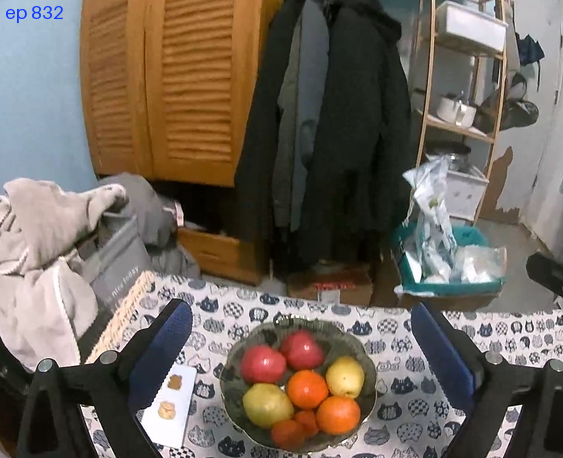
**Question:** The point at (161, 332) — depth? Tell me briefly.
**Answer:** Looks like 0.09 meters.

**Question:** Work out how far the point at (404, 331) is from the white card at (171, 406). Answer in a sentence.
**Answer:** My estimate is 0.44 meters.

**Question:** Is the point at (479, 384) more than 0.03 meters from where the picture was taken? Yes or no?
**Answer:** yes

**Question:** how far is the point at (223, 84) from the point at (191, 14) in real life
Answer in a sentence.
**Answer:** I get 0.25 meters.

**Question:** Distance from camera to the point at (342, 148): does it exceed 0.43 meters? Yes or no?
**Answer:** yes

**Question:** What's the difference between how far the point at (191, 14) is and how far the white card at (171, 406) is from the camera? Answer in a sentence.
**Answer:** The point at (191, 14) is 0.20 meters farther back.

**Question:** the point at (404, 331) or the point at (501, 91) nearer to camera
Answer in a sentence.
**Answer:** The point at (404, 331) sits closer.

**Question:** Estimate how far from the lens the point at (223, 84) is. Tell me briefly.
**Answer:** Looks like 0.64 meters.

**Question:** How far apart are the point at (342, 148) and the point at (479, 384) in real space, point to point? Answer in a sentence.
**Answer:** It comes to 0.58 meters.

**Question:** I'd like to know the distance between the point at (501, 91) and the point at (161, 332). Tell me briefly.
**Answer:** roughly 1.05 meters

